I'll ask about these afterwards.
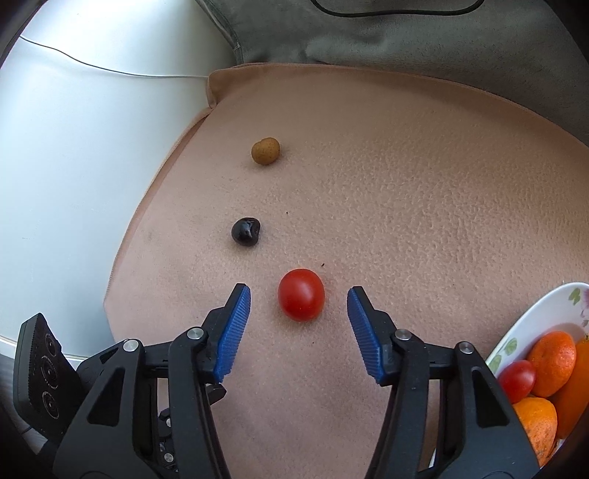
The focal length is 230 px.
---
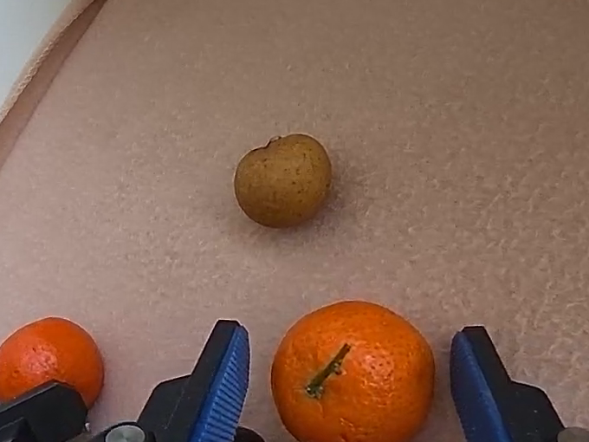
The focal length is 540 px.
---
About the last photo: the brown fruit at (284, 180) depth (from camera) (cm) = 13.8
